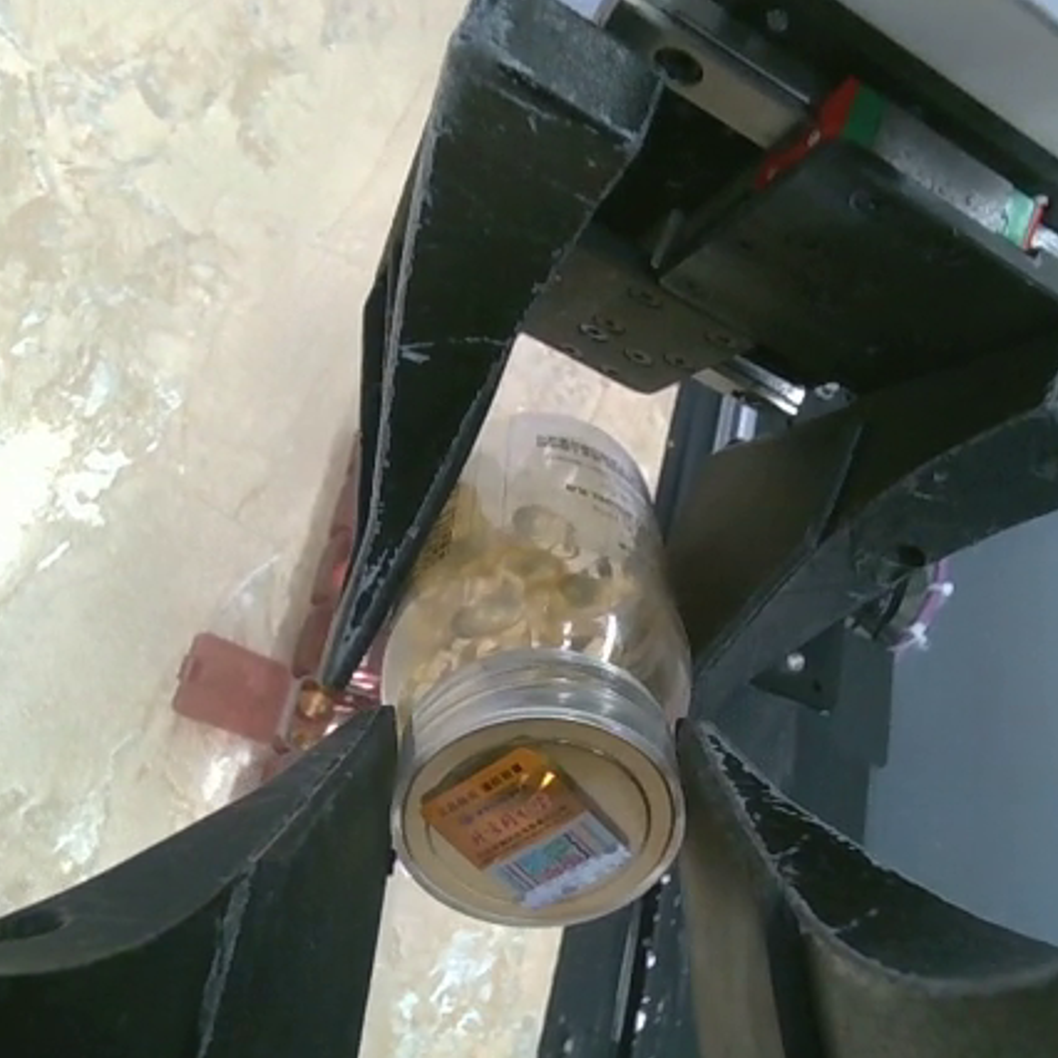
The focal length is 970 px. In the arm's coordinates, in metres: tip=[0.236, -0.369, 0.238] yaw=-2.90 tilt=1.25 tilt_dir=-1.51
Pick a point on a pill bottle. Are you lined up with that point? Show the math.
Pill bottle: at (535, 659)
Spot straight below the gripper: (533, 733)
Offset right in the picture ≈ -0.008 m
Offset up in the picture ≈ 0.006 m
Picture right, in the arm's axes = (cos(yaw), sin(yaw)) = (cos(-2.90), sin(-2.90)) = (-0.971, -0.239)
Picture up, in the arm's axes = (-sin(yaw), cos(yaw)) = (0.239, -0.971)
Move = offset right × picture right + offset up × picture up = -0.008 × (-0.971, -0.239) + 0.006 × (0.239, -0.971) = (0.009, -0.004) m
Goal = tip + move = (0.236, -0.369) + (0.009, -0.004) = (0.245, -0.373) m
Distance to move = √(0.009² + (-0.004)²) = 0.010 m
Lined up (within 0.02 m)? 0.010 < 0.02, so yes
